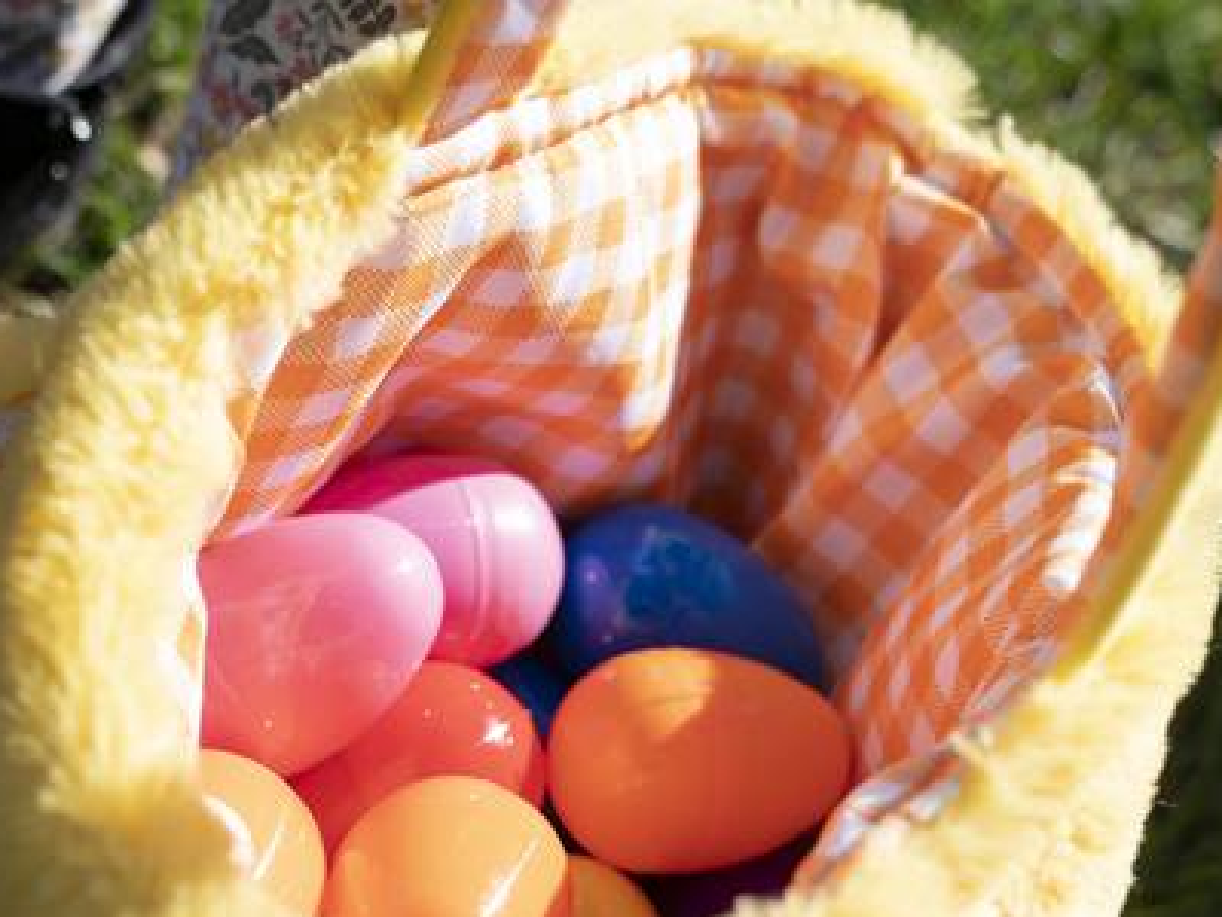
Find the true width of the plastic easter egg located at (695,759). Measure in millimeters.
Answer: 41 millimeters
